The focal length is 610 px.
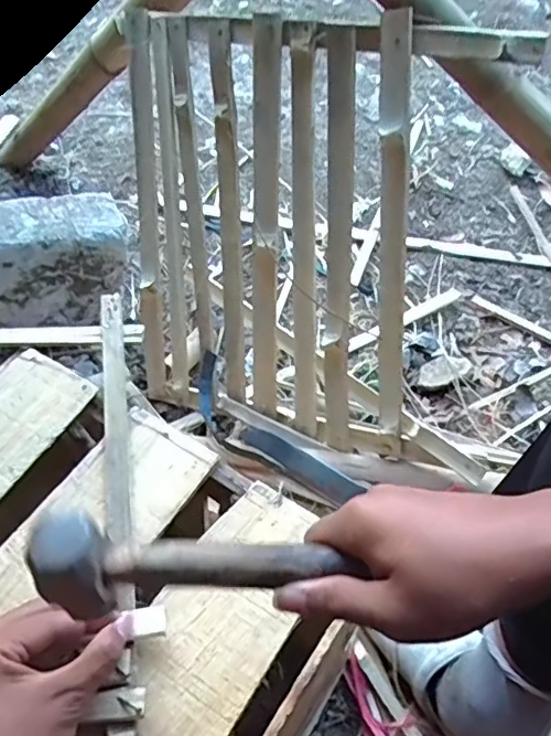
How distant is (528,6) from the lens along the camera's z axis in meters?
1.551

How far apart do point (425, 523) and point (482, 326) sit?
2.517 ft

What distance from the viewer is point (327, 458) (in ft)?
2.647

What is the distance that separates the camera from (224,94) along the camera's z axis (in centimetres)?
70.0

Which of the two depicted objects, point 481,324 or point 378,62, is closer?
point 378,62

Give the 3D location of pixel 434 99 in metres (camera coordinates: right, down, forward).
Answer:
(0.342, -0.574, 1.321)

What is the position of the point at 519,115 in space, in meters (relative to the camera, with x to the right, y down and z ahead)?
(0.249, -0.257, 0.627)

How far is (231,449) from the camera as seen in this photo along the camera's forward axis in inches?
31.96

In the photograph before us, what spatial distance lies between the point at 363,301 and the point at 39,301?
502 mm

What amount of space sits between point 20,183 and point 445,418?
2.864 feet

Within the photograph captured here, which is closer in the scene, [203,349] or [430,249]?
[203,349]

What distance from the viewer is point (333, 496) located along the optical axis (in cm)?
79.6

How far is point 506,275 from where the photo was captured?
107.5 centimetres

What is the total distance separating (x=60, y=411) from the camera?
0.521 meters

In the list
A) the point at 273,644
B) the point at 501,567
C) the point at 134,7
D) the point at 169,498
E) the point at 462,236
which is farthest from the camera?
the point at 462,236

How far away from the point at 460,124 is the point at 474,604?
120.9cm

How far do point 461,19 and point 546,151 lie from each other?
0.160 meters

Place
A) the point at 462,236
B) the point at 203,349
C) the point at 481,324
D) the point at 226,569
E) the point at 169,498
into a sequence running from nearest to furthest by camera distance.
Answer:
the point at 226,569 < the point at 169,498 < the point at 203,349 < the point at 481,324 < the point at 462,236

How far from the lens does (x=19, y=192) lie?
1138 mm

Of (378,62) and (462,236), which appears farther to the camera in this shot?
(462,236)

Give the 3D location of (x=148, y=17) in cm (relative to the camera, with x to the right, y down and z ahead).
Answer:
(-14.7, -40.4, 71.3)

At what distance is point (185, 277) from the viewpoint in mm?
828

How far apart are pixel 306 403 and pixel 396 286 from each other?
21.0 centimetres
